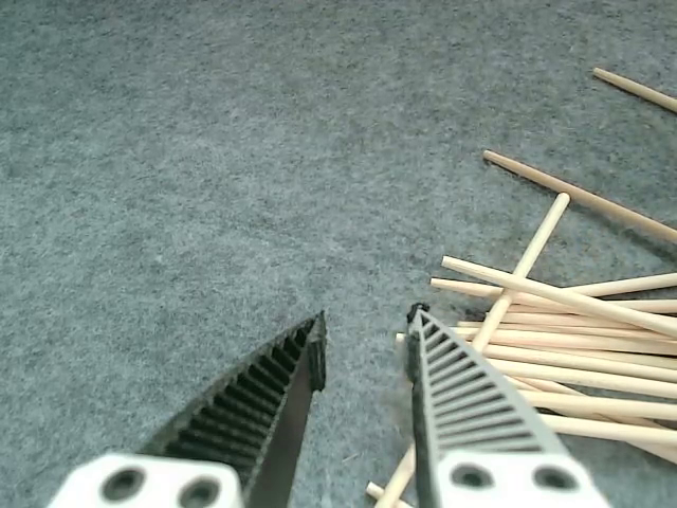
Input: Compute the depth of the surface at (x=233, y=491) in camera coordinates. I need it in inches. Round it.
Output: 3 inches
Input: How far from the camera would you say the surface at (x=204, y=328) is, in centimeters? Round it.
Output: 21 centimeters
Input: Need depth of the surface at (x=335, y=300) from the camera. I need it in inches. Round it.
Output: 9 inches
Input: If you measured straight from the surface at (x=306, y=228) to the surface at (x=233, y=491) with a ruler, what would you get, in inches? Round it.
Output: 7 inches
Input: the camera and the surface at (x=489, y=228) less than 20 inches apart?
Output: yes
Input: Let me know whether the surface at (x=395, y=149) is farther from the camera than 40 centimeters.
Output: no
